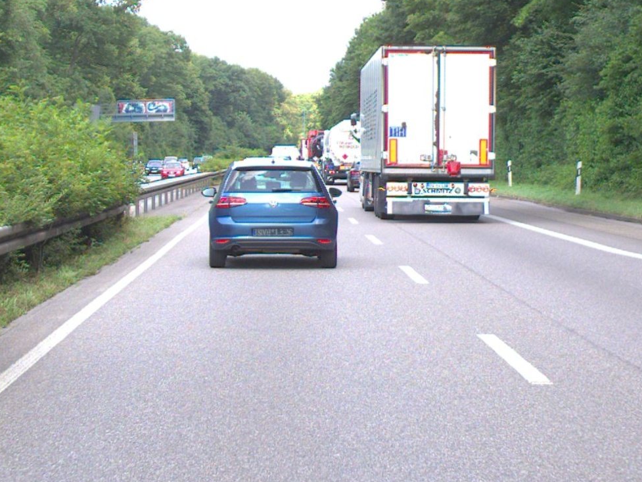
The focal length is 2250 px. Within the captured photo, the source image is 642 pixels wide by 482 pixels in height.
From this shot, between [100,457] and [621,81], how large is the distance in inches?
2489

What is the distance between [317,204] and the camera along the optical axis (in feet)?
94.5

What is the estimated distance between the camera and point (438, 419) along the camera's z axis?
1300cm

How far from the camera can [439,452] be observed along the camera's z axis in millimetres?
11741

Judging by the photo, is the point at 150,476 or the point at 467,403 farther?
the point at 467,403

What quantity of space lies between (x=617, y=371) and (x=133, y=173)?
19.0m

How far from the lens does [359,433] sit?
40.7ft

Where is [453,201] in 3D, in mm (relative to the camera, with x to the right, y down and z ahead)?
(2961, -872, 50214)

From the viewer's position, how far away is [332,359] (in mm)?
16851

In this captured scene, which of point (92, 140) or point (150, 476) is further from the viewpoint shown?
point (92, 140)

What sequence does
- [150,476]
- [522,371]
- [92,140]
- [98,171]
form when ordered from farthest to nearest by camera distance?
[92,140], [98,171], [522,371], [150,476]

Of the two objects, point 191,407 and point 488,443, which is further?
point 191,407

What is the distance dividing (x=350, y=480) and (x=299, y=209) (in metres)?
18.2

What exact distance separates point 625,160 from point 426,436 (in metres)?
62.7

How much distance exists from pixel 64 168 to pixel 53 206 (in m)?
2.36

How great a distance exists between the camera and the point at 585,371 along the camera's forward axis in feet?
51.9

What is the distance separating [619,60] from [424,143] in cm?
2743

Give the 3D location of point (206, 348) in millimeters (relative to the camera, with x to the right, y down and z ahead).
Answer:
(-901, 832, 17645)

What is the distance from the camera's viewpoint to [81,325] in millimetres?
19599

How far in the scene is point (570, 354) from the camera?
1715cm

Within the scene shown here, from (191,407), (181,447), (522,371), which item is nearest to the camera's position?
(181,447)

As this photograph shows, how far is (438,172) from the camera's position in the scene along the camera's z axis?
50.6 meters

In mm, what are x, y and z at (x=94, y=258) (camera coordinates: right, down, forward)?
(-3046, 231, 30260)
